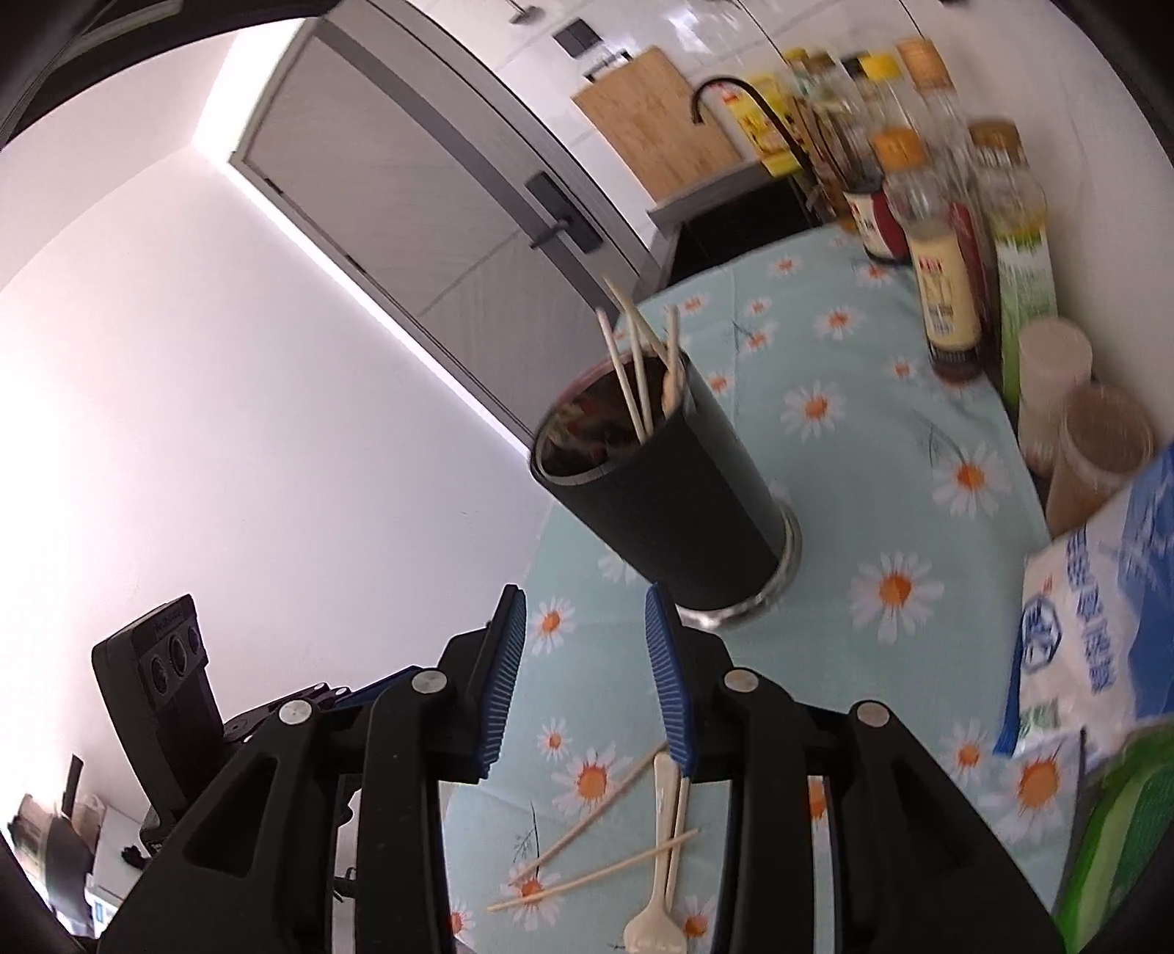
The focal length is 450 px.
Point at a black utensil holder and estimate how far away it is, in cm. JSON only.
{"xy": [682, 505], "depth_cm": 22.5}
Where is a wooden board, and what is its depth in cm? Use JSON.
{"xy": [637, 104], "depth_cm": 76.6}
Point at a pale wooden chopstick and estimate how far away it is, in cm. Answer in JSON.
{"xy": [666, 846], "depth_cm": 20.7}
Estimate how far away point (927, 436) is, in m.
0.263
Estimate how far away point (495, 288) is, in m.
1.366
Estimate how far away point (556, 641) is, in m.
0.388
